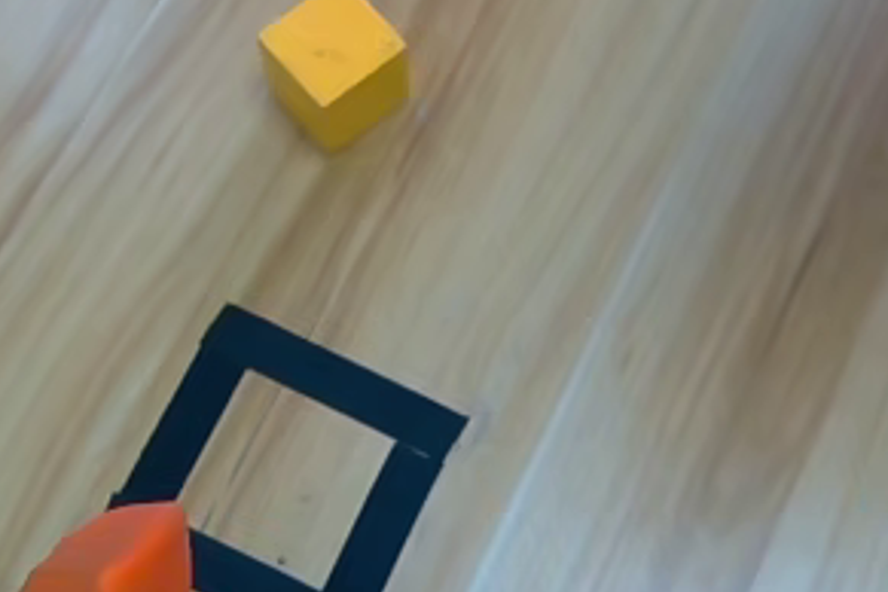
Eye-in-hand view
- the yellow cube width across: 4.9 cm
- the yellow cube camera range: 43.6 cm
